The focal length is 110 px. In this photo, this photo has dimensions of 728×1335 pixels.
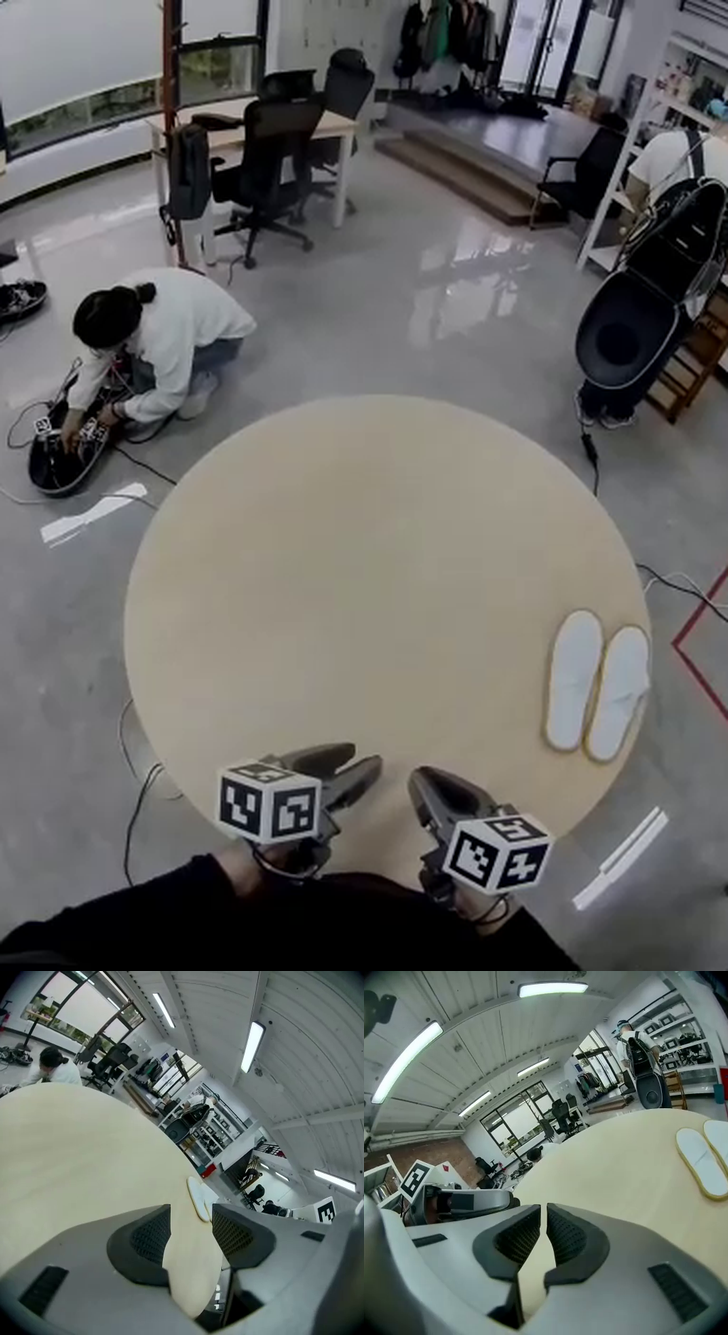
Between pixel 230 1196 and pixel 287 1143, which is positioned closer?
pixel 287 1143

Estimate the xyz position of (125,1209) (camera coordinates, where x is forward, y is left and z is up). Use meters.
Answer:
(0.227, 0.136, -0.133)

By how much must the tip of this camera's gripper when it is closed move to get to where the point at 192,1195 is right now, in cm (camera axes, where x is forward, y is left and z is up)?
(38.5, -2.9, -15.4)

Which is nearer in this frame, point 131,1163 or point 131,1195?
point 131,1195

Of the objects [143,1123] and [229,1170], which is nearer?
[143,1123]

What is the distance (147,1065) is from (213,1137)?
14.513 feet

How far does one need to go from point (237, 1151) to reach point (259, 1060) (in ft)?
14.375

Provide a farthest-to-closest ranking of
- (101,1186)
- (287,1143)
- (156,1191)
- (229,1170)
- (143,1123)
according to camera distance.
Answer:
(229,1170) → (287,1143) → (143,1123) → (156,1191) → (101,1186)

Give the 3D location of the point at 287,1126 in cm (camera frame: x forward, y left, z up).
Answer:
(199.0, -268.7, 69.2)

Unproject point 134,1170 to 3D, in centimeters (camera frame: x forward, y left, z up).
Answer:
(34.6, 15.8, -5.8)

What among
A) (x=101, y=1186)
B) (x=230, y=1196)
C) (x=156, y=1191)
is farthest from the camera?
(x=230, y=1196)

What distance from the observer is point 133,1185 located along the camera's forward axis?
297 millimetres

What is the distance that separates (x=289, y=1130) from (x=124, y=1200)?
3.830m

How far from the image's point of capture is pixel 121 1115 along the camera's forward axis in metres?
0.519

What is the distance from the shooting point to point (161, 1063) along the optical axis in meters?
4.682

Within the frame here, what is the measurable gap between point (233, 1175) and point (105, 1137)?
20.840 ft

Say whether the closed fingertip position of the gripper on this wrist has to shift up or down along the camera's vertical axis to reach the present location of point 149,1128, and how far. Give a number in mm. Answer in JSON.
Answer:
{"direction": "up", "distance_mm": 215}

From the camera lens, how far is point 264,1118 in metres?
2.895

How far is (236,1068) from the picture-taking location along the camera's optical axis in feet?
7.002

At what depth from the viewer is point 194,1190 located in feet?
1.770

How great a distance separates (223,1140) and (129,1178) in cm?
313.4

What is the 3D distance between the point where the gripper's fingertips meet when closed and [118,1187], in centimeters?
23.7

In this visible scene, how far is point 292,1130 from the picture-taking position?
83.72 inches

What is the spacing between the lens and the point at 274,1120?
263.2 centimetres

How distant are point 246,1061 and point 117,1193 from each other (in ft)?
8.588

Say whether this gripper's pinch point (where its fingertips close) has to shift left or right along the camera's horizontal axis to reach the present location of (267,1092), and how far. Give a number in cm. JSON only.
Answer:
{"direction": "right", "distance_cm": 213.6}

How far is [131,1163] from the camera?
355mm
